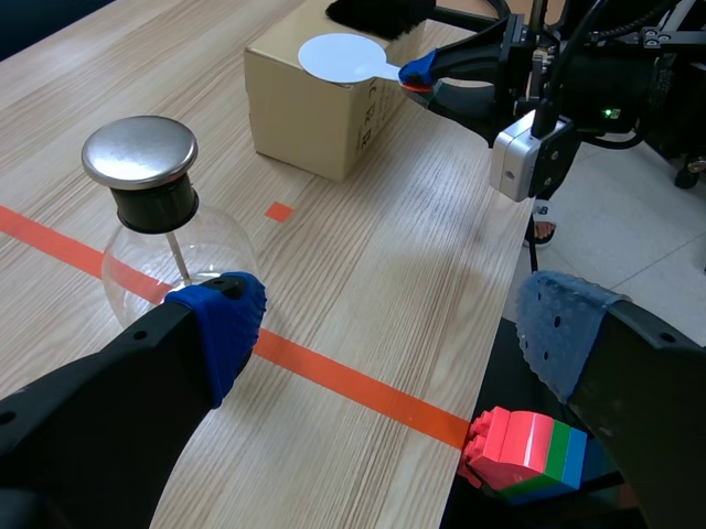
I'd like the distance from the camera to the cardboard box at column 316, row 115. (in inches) 14.0 inches
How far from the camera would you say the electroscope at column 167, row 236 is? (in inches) 8.6 inches
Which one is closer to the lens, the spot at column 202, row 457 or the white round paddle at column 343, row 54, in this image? The spot at column 202, row 457
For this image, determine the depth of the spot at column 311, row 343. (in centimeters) 30.9 centimeters
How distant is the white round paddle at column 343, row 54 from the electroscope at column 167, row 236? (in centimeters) 21.6 centimeters
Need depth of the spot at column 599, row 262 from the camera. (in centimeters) 127.8 centimeters
